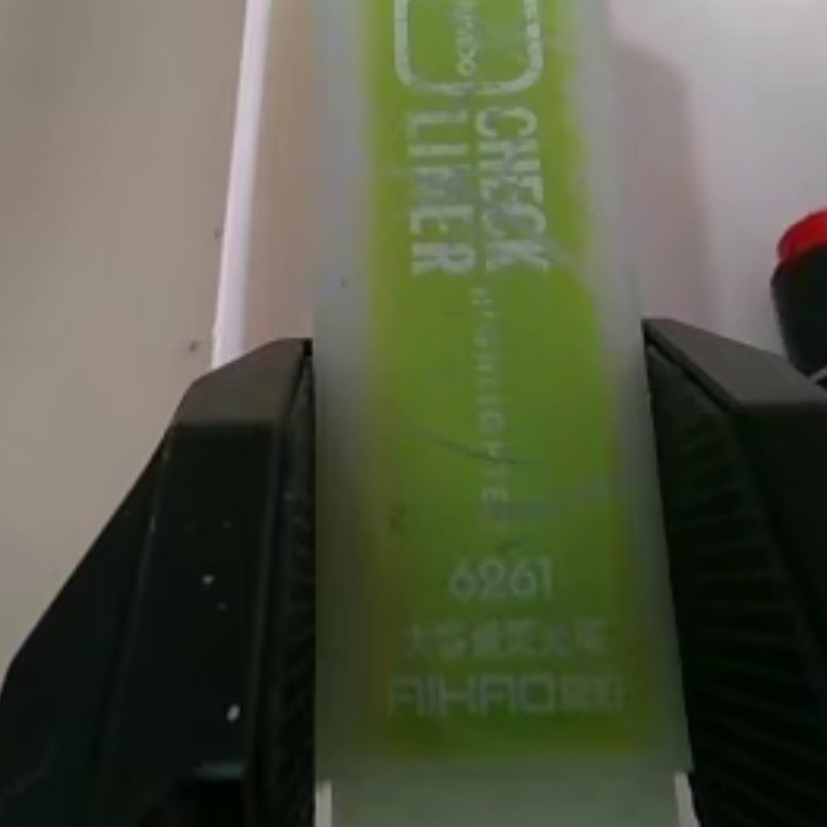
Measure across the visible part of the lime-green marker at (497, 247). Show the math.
Actual span ≈ 2.3 cm
Edge pixels: (323, 250), (626, 246)
Span in the image = √((626 - 323)² + (250 - 246)²) = 303 px
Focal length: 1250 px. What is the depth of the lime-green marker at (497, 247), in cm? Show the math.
Distance from the camera = focal length × actual span / span in the image = 1250 × 2.3 / 303 = 9.5 cm
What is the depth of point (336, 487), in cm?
8.7
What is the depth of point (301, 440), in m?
0.09
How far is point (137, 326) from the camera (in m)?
0.15
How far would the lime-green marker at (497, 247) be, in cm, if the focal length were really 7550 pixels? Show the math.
Distance from the camera = focal length × actual span / span in the image = 7550 × 2.3 / 303 = 57.3 cm
